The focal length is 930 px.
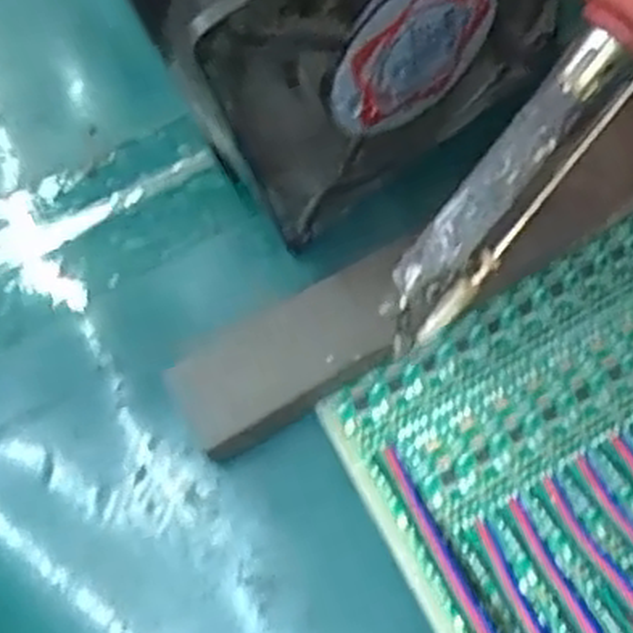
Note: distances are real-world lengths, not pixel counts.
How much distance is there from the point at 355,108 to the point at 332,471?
0.362 feet

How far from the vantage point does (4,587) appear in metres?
0.295

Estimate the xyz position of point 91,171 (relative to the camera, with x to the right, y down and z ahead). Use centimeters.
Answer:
(-7.7, -5.1, 33.7)

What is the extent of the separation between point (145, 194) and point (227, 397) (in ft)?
0.280

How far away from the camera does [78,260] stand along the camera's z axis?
1.065ft

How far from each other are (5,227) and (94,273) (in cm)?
3.6

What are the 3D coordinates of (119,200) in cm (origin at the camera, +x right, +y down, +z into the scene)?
(-6.6, -4.1, 33.2)

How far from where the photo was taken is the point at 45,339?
318 mm

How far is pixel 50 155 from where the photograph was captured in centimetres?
33.9

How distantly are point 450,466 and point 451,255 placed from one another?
80mm

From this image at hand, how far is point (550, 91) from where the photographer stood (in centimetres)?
21.8

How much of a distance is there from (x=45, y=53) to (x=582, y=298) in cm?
21.6

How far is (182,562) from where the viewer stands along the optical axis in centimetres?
28.8

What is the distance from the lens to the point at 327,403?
0.295 meters

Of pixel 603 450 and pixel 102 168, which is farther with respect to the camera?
pixel 102 168

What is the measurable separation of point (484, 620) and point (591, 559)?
0.035 metres

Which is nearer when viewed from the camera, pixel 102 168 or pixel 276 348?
pixel 276 348

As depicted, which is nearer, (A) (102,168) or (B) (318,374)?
(B) (318,374)

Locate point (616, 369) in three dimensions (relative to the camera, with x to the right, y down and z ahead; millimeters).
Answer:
(94, 17, 285)

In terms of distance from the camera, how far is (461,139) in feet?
1.064

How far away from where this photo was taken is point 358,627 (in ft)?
0.915
